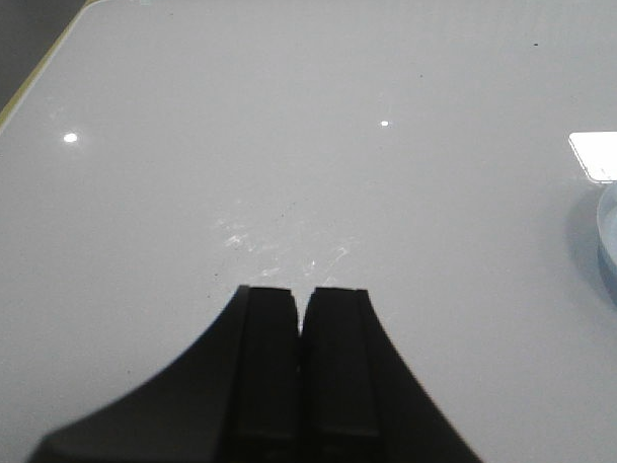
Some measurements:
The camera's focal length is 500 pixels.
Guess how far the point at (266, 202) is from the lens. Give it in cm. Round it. 45 cm or so.
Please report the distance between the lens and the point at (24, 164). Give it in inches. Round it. About 20 in.
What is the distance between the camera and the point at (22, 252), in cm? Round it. It's about 42 cm away.
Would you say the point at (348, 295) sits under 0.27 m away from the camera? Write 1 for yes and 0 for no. 1
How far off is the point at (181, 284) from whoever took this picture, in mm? Estimated at 394 mm.
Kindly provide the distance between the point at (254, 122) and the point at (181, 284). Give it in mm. ~214 mm
